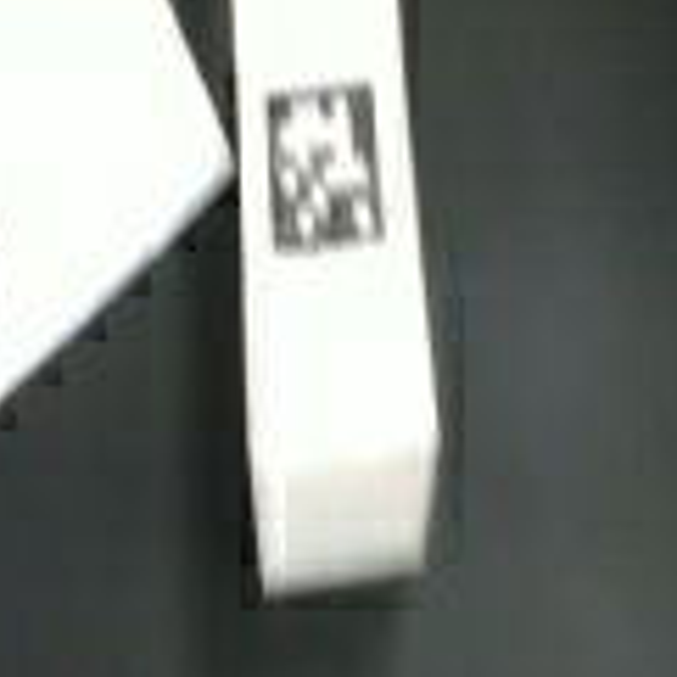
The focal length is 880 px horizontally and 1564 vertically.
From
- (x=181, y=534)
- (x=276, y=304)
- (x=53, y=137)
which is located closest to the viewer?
(x=276, y=304)

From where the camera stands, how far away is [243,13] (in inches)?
6.53

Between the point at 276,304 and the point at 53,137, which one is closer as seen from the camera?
the point at 276,304

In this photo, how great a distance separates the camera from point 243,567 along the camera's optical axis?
0.552 feet

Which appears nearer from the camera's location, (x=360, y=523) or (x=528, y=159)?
(x=360, y=523)

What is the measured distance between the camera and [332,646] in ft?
0.539

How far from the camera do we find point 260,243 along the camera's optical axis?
15.2cm

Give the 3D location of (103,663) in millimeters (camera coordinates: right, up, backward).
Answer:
(-44, -34, -163)

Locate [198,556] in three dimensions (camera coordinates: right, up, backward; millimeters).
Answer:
(-27, -24, -169)

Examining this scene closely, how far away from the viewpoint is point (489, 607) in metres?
0.167

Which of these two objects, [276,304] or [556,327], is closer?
[276,304]

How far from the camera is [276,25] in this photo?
165mm

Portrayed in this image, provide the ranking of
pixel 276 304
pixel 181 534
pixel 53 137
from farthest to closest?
pixel 53 137
pixel 181 534
pixel 276 304

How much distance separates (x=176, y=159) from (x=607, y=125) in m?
0.095

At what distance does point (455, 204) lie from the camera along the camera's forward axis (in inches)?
7.53

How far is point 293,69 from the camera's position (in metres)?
0.163

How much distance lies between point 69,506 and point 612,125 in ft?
0.407

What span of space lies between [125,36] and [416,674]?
0.338 feet

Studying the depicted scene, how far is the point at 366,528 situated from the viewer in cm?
15.4

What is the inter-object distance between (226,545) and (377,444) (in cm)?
4.1

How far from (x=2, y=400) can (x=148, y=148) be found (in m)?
0.043

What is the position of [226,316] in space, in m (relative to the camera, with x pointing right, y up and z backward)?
(-0.023, 0.003, -0.183)

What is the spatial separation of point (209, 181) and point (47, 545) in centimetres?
5.5
